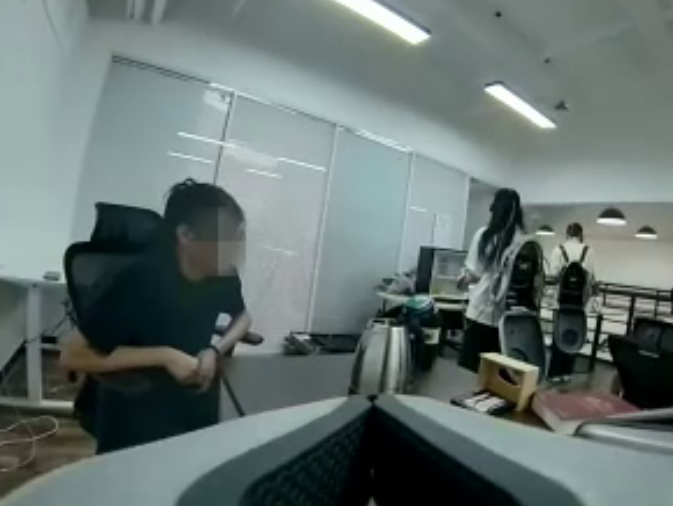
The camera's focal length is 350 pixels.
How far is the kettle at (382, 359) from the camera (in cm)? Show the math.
Physical span: about 13.8 cm
Opposite edges: (355, 354), (409, 365)
Span in pixels = sqrt((409 - 355)^2 + (365 - 354)^2) = 55 px
Distance = focal length * physical span / span in pixels = 350 * 13.8 / 55 = 87.8 cm
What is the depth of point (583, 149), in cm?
452.4
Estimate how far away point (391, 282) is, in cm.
338.3
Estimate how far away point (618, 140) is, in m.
4.127
